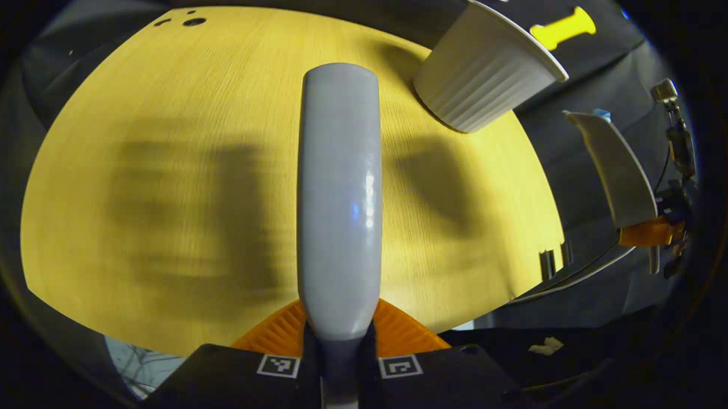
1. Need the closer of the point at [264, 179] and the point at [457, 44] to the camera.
the point at [264, 179]
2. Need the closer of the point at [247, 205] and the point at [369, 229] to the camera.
the point at [369, 229]
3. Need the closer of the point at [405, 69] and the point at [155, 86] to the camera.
the point at [155, 86]
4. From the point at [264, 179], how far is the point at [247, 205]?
About 3.3 centimetres, straight-line.
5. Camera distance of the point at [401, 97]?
That's 33.3 centimetres.
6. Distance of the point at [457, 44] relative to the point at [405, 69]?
13.9 centimetres or so.
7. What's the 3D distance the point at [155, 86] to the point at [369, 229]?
approx 29.3 centimetres
